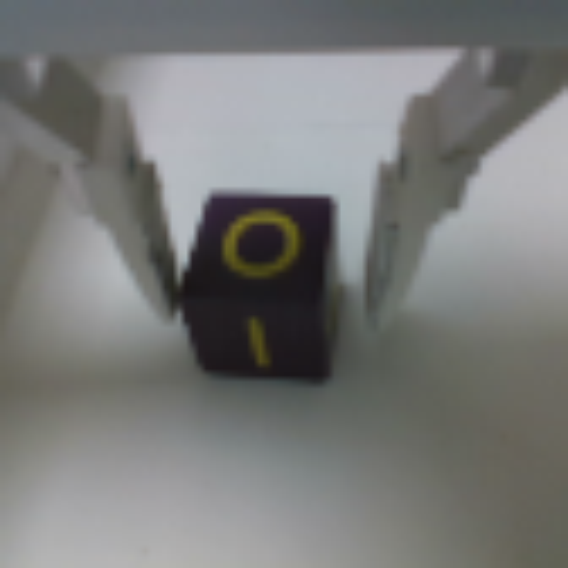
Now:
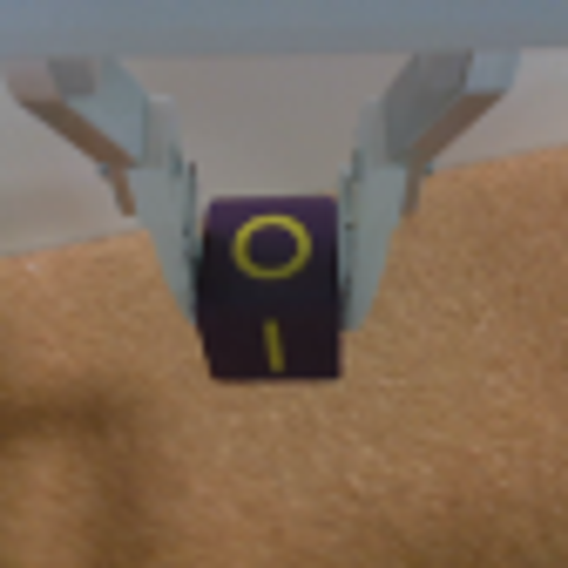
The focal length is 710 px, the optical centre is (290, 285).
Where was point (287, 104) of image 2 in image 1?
out of view
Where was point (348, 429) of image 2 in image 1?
out of view
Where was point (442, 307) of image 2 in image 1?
out of view
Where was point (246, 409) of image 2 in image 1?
out of view
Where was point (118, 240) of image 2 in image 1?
out of view
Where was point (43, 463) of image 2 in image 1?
out of view
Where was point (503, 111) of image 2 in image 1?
out of view
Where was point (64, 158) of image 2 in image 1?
out of view
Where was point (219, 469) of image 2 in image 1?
out of view
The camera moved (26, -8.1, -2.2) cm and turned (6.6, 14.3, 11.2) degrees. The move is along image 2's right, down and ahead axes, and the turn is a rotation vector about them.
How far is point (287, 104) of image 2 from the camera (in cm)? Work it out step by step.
Same point in image 1: out of view, so can't triangulate
Depth: about 53.3 cm
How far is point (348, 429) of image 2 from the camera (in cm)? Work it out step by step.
Same point in image 1: out of view, so can't triangulate
Depth: about 39.1 cm
